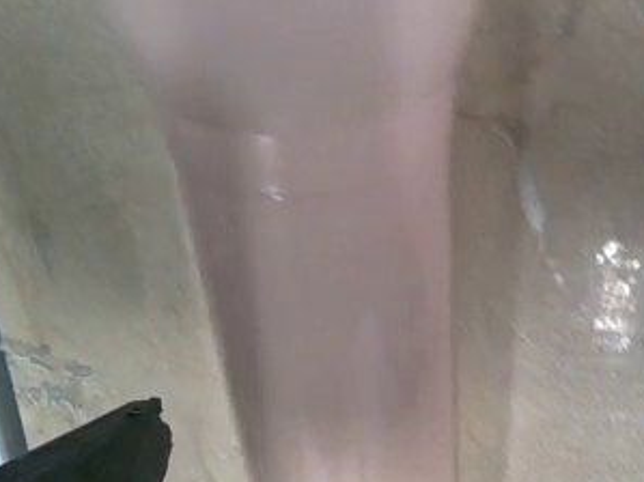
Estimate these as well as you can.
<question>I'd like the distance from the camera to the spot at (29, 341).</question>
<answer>182 mm</answer>
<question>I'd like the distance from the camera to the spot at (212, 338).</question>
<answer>172 mm</answer>
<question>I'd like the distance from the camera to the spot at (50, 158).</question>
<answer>161 mm</answer>
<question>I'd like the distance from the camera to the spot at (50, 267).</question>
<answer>172 mm</answer>
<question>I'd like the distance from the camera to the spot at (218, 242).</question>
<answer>140 mm</answer>
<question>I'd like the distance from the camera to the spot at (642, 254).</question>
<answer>143 mm</answer>
